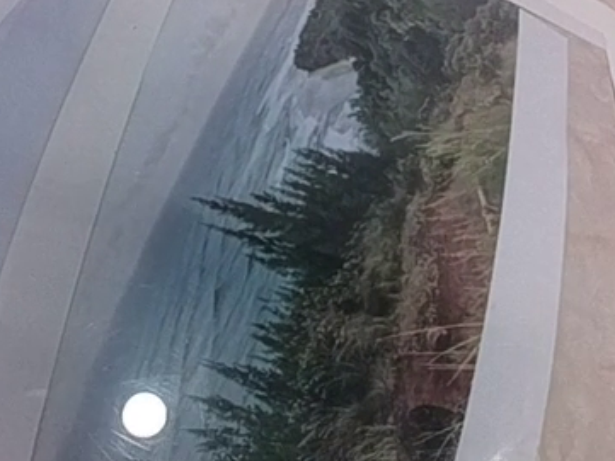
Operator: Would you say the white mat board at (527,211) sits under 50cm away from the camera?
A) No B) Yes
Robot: B
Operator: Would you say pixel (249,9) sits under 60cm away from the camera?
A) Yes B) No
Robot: A
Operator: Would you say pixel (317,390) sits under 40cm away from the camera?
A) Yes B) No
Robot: A
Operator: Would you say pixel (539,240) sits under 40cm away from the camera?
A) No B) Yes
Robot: B
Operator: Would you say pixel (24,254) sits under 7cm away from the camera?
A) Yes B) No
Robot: B
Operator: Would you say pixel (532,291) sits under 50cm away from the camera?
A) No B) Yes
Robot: B
